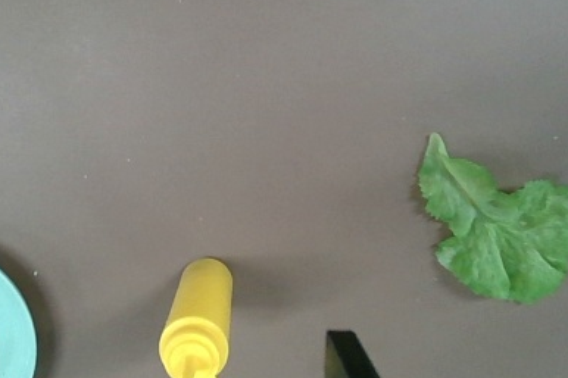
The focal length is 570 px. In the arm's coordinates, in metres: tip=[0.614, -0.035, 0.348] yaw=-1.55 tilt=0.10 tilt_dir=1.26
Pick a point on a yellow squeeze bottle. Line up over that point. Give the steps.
Yellow squeeze bottle: pixel (194, 339)
Spot straight below the gripper: (221, 169)
Error right in the image ≈ -0.011 m
Error up in the image ≈ -0.092 m
Image right, in the arm's axes = (cos(yaw), sin(yaw)) = (cos(-1.55), sin(-1.55)) = (0.021, -1.000)
Image up, in the arm's axes = (-sin(yaw), cos(yaw)) = (1.000, 0.021)
Move = error right · image right + error up · image up = -0.011 · (0.021, -1.000) + (-0.092) · (1.000, 0.021) = (-0.092, 0.009) m
New position = tip + move = (0.614, -0.035) + (-0.092, 0.009) = (0.522, -0.026) m
Length of the move = √((-0.092)² + 0.009²) = 0.092 m
Lined up before moving (within 0.02 m)? 0.092 ≥ 0.02, so no
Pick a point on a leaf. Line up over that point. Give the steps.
Leaf: pixel (512, 244)
Spot straight below the gripper: (221, 169)
Error right in the image ≈ 0.252 m
Error up in the image ≈ -0.065 m
Image right, in the arm's axes = (cos(yaw), sin(yaw)) = (cos(-1.55), sin(-1.55)) = (0.021, -1.000)
Image up, in the arm's axes = (-sin(yaw), cos(yaw)) = (1.000, 0.021)
Move = error right · image right + error up · image up = 0.252 · (0.021, -1.000) + (-0.065) · (1.000, 0.021) = (-0.060, -0.253) m
New position = tip + move = (0.614, -0.035) + (-0.060, -0.253) = (0.554, -0.288) m
Length of the move = √((-0.060)² + (-0.253)²) = 0.260 m
Lined up before moving (within 0.02 m)? 0.260 ≥ 0.02, so no
